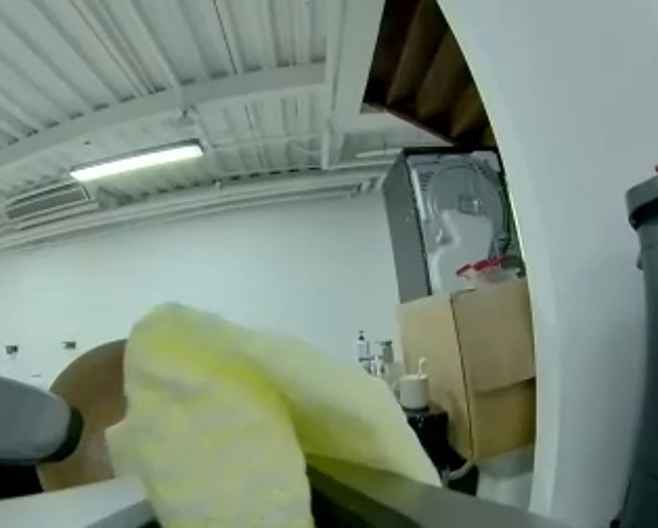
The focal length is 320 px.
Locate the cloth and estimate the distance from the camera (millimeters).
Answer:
[218,491], 56 millimeters

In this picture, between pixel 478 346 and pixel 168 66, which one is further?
pixel 168 66

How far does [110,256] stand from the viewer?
10.889ft

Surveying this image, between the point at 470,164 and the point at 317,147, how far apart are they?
1.851 meters

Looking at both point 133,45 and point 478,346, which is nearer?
point 478,346

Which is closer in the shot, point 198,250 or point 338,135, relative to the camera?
point 338,135

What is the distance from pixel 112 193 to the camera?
316.0 cm

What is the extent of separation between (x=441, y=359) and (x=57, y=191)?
3833mm

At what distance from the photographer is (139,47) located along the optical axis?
64.07 inches

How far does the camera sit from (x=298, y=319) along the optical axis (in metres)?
3.463

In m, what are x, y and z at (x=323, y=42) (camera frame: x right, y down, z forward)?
(0.017, -1.528, 1.994)

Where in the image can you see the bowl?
(89,407)

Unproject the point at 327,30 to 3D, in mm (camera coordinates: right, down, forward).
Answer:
(43, -1357, 1654)

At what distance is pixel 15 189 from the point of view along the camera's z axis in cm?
246.4

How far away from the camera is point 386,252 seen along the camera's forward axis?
3715 mm

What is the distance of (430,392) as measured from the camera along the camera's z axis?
986 millimetres

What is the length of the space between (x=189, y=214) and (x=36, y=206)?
6.019 ft

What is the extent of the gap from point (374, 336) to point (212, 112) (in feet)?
9.085

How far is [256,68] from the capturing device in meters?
2.127
